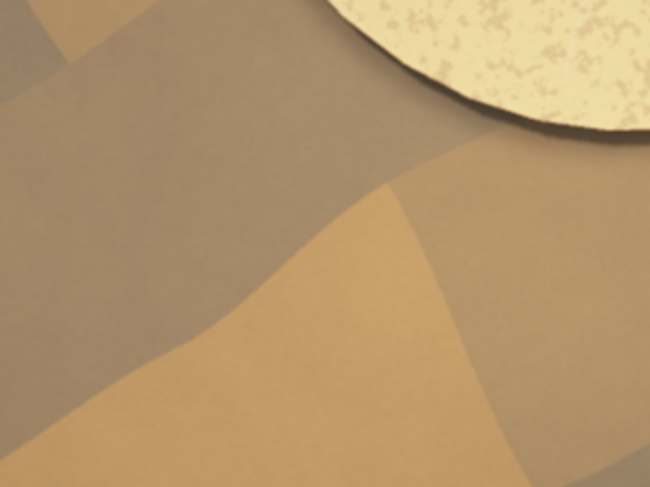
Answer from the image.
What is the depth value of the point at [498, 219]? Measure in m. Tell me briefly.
The point at [498, 219] has a depth from the camera of 0.131m.
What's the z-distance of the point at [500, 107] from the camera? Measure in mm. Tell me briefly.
Relative to the camera, the point at [500, 107] sits at a depth of 123mm.
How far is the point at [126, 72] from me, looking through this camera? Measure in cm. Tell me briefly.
The range from the camera to the point at [126, 72] is 13.4cm.
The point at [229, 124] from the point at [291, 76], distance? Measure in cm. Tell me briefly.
The distance from the point at [229, 124] to the point at [291, 76] is 1.0cm.
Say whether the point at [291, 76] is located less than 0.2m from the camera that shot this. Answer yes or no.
Yes
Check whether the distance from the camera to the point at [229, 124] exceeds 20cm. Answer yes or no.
No
